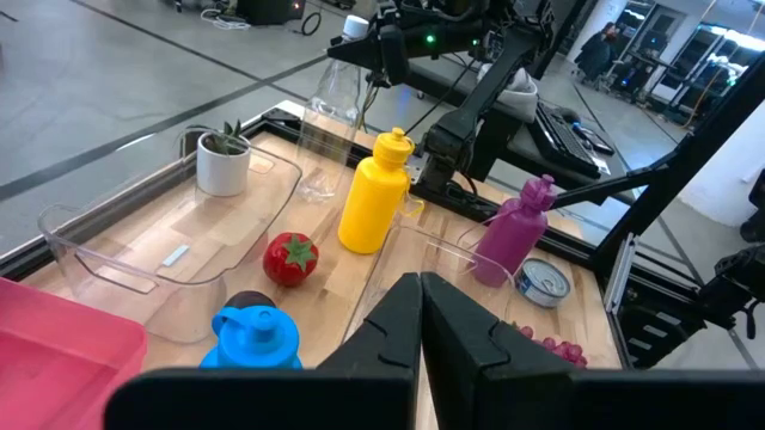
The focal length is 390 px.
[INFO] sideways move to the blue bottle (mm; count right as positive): -84
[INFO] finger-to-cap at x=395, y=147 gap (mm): 407
